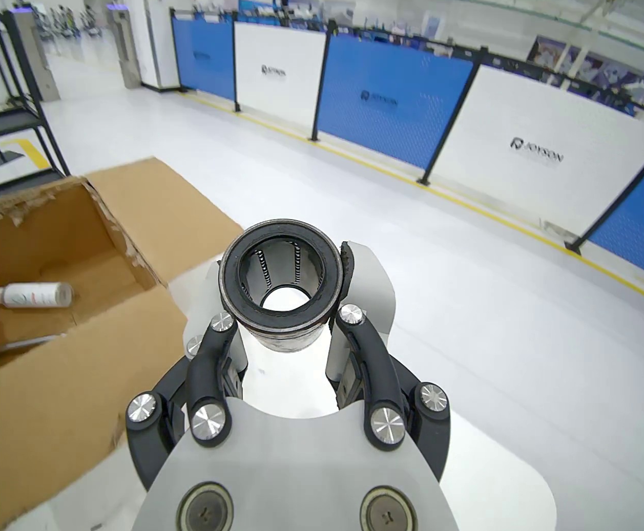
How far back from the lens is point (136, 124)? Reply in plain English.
It's 8.1 feet away.

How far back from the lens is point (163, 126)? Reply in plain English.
It's 8.2 feet away.

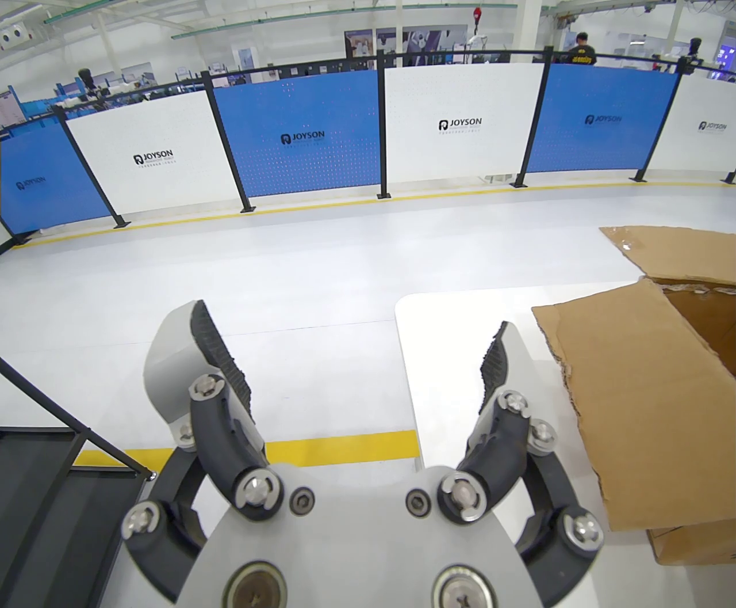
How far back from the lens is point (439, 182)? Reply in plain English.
It's 8.8 feet away.

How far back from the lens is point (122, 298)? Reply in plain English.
It's 5.6 feet away.

